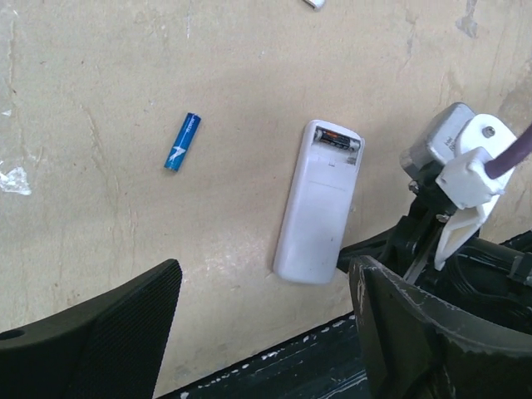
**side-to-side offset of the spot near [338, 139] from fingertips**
4.9cm right.

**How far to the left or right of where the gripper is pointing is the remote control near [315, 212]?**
3.0cm right.

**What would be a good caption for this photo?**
A loose blue battery lies near a white remote with its battery compartment open, seen from above a gripper.

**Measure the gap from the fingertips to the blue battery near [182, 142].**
Approximately 13.8cm.

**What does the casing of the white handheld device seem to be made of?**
White plastic

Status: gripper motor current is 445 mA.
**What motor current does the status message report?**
The status message reports a gripper motor current of 445 mA.

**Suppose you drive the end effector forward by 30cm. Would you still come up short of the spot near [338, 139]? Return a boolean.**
False

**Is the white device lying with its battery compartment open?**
Yes, its battery compartment is open.

